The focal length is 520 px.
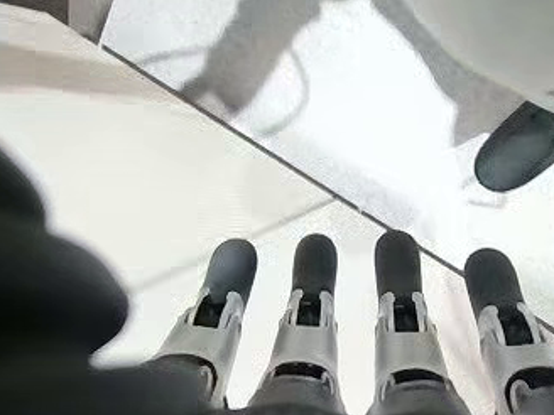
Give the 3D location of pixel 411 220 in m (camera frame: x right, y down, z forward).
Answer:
(0.150, 0.014, 0.575)

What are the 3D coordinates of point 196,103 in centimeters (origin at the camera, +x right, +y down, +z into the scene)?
(-9.4, -12.5, 66.1)

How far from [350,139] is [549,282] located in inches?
10.32

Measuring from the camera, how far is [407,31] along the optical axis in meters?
0.57

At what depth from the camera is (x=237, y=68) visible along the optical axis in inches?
25.25

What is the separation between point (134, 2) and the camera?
68.4cm

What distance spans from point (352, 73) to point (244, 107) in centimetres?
13.5

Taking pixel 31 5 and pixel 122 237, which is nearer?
pixel 122 237

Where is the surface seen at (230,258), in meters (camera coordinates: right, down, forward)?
(-0.012, 0.013, 0.137)

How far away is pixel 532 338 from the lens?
0.322ft

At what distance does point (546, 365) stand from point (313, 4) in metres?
0.57

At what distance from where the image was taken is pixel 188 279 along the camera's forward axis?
27.6 centimetres

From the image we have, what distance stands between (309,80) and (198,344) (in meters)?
0.54

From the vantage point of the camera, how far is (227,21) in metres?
0.64

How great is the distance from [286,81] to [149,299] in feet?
1.40

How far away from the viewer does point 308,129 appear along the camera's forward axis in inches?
24.11

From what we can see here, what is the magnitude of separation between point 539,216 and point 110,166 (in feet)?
1.37

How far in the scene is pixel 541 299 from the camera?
533 mm

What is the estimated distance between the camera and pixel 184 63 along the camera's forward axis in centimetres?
66.4
